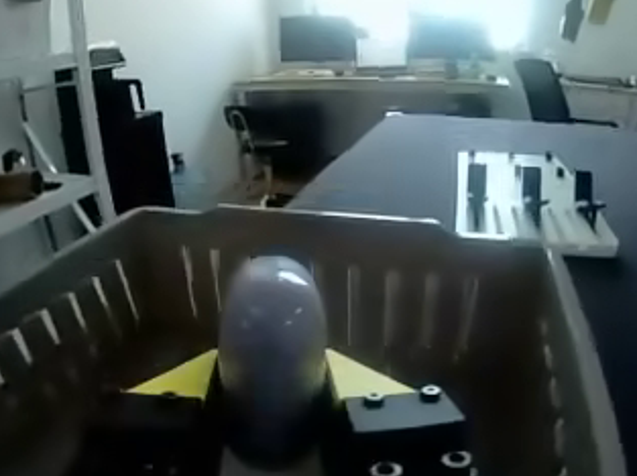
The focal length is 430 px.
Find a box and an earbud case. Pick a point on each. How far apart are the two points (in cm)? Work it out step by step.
Box: pixel (489, 289), depth ~ 18.5 cm
Earbud case: pixel (271, 332), depth ~ 9.1 cm
Gap across the image ~ 10.7 cm
Depth gap = 18.5 - 9.1 = 9.4 cm
Straight-line distance = sqrt(gap across the image**2 + depth gap**2) = sqrt(10.7**2 + 9.4**2) = 14.2 cm
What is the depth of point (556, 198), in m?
0.387
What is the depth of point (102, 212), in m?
1.392
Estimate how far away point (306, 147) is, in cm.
304.2
